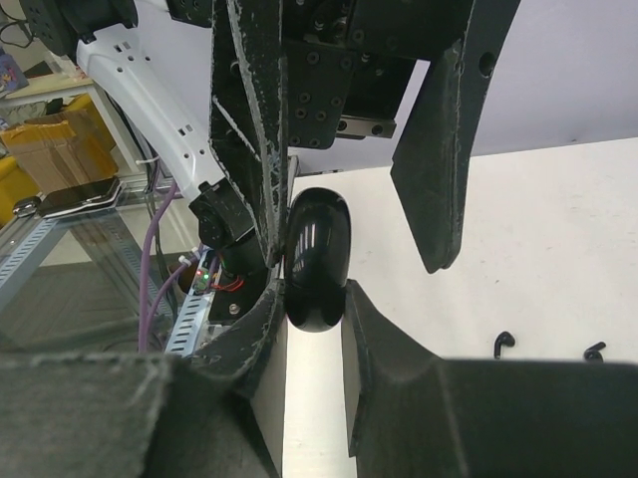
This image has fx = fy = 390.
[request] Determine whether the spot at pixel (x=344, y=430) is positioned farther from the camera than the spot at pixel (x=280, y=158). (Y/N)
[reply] Y
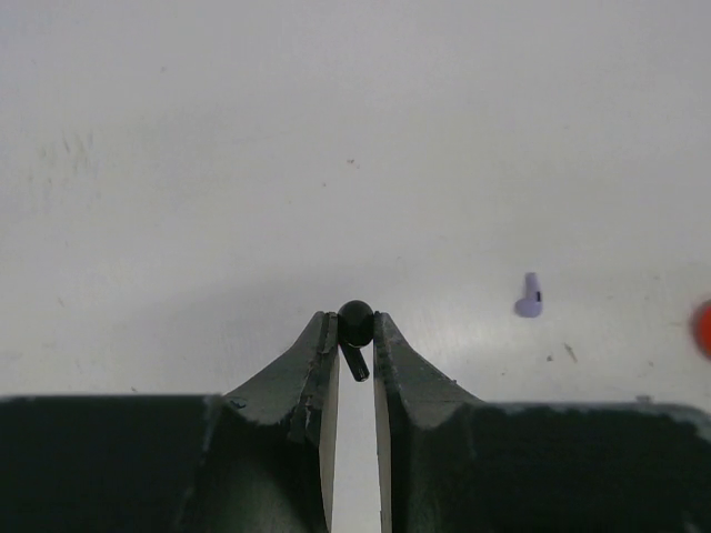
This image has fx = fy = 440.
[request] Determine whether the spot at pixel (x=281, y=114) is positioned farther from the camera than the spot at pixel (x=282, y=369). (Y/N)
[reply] Y
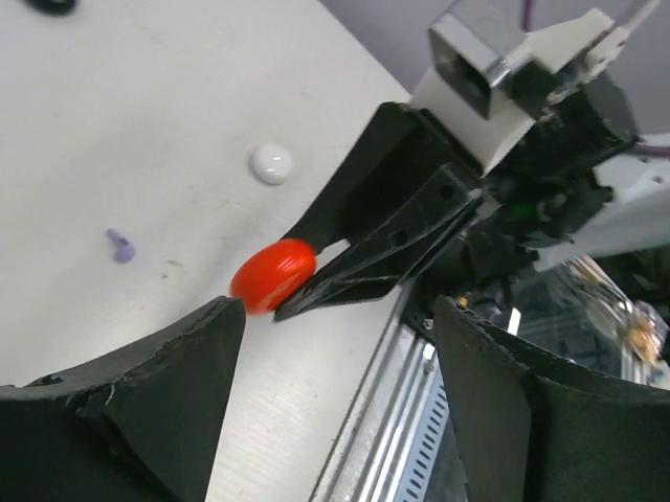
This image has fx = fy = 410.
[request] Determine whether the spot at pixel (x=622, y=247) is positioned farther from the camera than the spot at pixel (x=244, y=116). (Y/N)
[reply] N
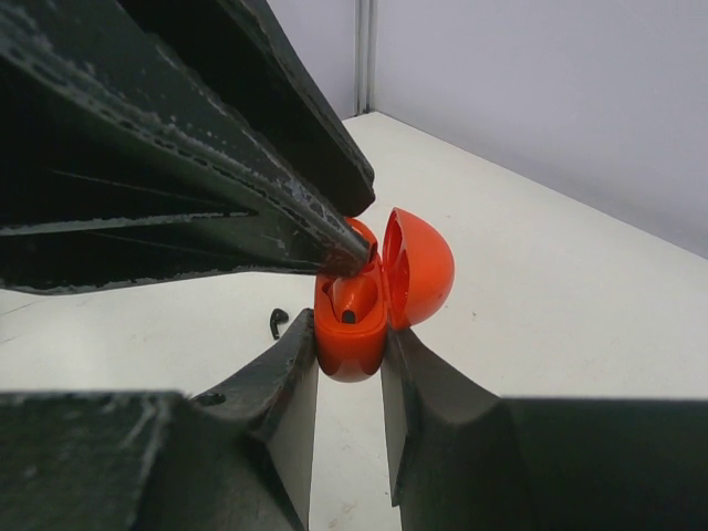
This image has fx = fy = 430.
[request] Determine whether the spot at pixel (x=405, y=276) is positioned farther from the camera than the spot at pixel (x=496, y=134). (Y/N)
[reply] N
